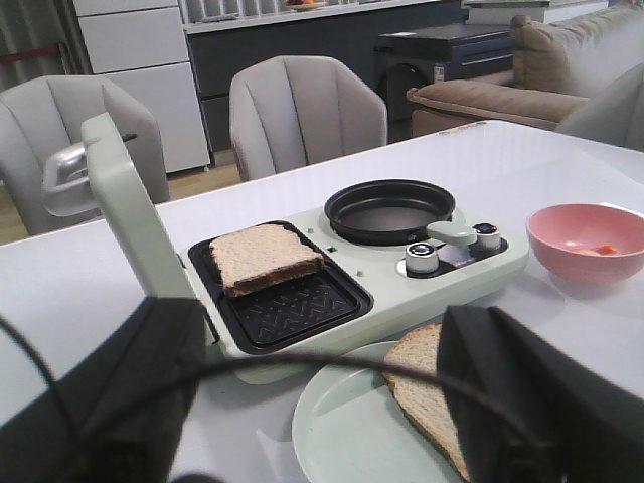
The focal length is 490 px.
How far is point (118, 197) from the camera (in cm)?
32.4
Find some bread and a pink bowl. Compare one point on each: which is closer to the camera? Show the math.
Bread: pixel (258, 257), depth: about 53.7 cm
Pink bowl: pixel (591, 244), depth: about 60.8 cm
Compare the depths: 53.7 < 60.8
Closer: bread
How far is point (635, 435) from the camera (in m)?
0.064
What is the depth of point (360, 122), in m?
1.486
